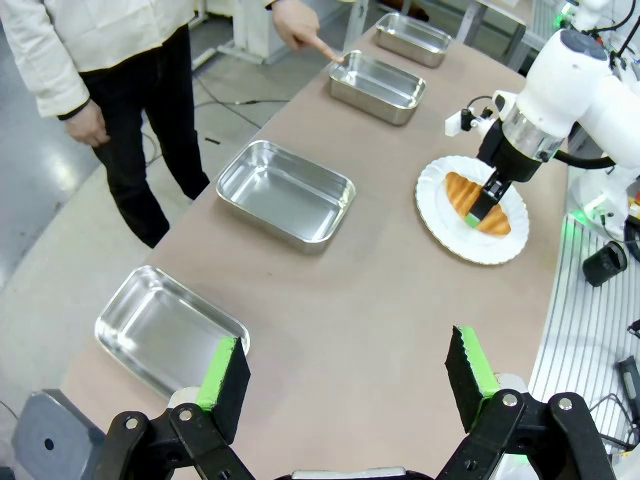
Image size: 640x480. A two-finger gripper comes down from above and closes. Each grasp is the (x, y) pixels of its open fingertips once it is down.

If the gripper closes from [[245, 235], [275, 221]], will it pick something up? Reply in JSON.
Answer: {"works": true}

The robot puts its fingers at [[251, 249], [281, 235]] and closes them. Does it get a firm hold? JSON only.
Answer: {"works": false, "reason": "off_balance"}

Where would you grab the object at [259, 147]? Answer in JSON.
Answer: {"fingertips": [[244, 235], [259, 211]]}

